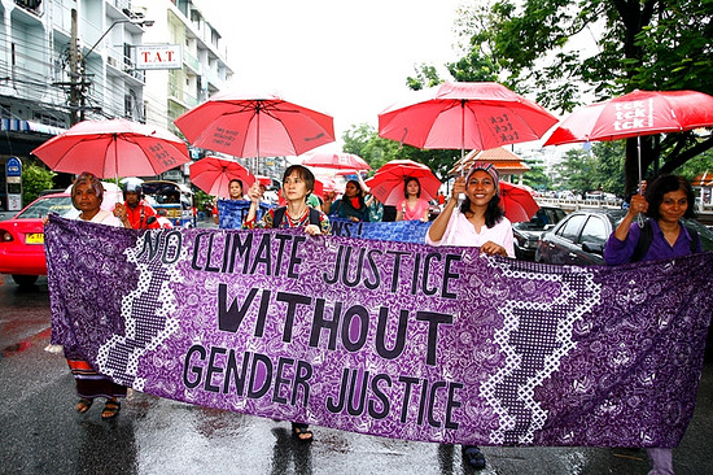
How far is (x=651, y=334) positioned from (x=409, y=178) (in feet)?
18.0

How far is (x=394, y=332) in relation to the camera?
10.5 ft

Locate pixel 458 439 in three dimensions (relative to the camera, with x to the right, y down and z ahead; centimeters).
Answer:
(59, 117, 300)

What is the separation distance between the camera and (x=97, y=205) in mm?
4246

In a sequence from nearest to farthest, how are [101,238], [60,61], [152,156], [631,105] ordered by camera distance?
[101,238]
[631,105]
[152,156]
[60,61]

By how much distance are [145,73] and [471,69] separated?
24990 mm

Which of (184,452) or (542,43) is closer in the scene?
(184,452)

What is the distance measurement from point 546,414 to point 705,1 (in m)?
8.23

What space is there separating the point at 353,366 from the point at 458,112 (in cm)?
325

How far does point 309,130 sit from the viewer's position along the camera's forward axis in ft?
18.0

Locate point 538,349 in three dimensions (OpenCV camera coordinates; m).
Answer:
(1.08, 0.67, 3.12)

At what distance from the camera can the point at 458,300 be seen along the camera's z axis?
3212 millimetres

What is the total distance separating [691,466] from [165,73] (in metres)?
45.2

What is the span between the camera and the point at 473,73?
28.7 metres

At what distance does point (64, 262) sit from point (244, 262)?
4.46ft

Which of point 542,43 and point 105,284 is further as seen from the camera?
point 542,43

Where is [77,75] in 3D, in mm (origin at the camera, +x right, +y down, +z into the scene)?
(-9825, -5669, 18047)

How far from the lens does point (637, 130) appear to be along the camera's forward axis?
4.29m

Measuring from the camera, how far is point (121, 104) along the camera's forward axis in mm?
33132

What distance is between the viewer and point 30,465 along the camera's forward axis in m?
3.09

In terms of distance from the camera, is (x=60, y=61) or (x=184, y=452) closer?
(x=184, y=452)

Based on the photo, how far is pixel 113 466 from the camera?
10.3ft

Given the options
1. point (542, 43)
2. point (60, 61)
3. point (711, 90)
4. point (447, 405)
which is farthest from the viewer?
point (60, 61)
